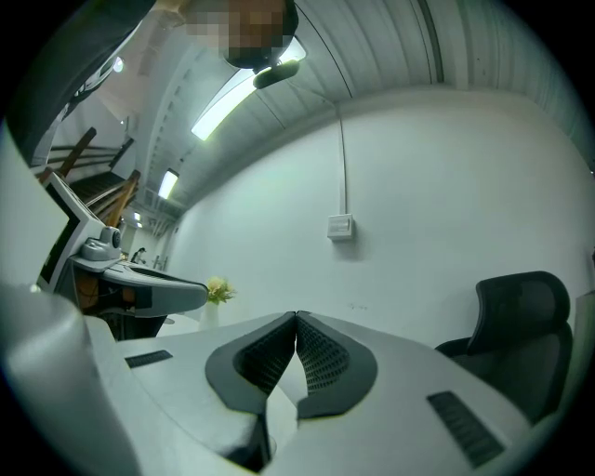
For this image, is pixel (245, 124) less than 170 cm away from the camera? Return a boolean.
Answer:
true
For this image, is pixel (404, 185) less than 20 cm away from the camera? Return a boolean.
Answer:
false
For this image, is pixel (334, 148) less than 100 cm away from the camera? Return a boolean.
Answer:
true
For this image, is pixel (213, 218) less than 78 cm away from the camera? Return a boolean.
Answer:
false
For this image, is pixel (168, 225) less than 470 cm away from the camera? Return a boolean.
Answer:
true
For this image, is pixel (244, 304) less than 82 cm away from the camera? Return a boolean.
Answer:
true
Estimate the distance that separates pixel (244, 304) and pixel (404, 185). Give it in cm.
Answer:
78.6 cm
I need to know: is pixel (274, 208) over 40 cm from the camera? Return a boolean.
Answer:
true
